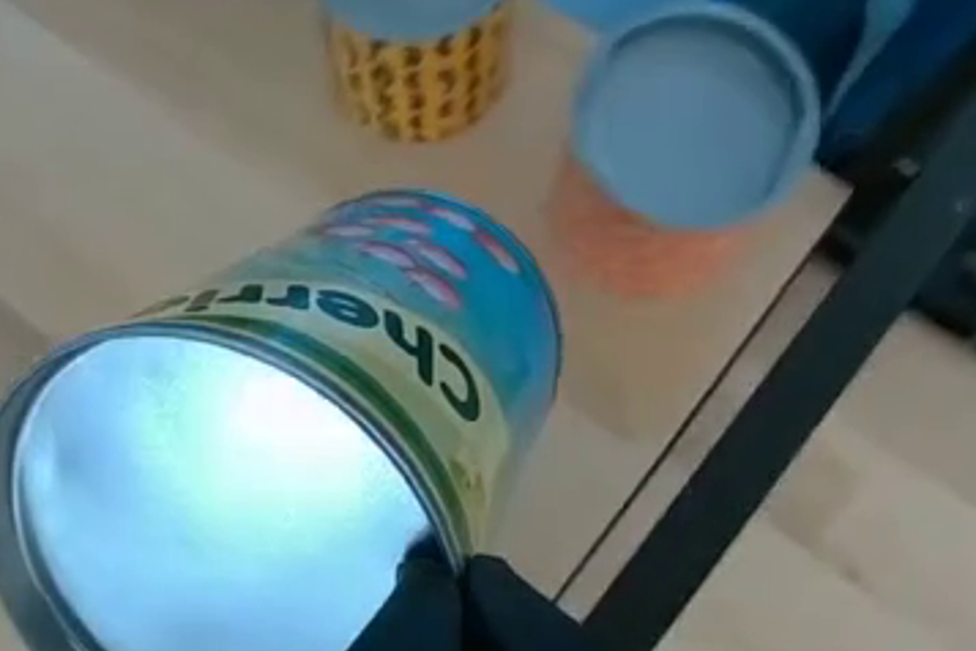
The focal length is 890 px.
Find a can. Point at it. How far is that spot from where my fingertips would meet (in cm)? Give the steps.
Where the fingertips would meet: pixel (449, 595), depth ≈ 11.0 cm
Can: pixel (280, 430), depth ≈ 12.2 cm
Forward = object depth − fingertip depth = 12.2 − 11.0 = 1.2 cm
Right of the fingertips ≈ -2.2 cm
Down from the fingertips ≈ -2.0 cm
Straight-line distance = √(forward² + right² + down²) = √(1.2² + (-2.2)² + (-2.0)²) = 3.2 cm
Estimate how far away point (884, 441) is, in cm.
31.1
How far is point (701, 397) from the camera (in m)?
0.28
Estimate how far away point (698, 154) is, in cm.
23.4
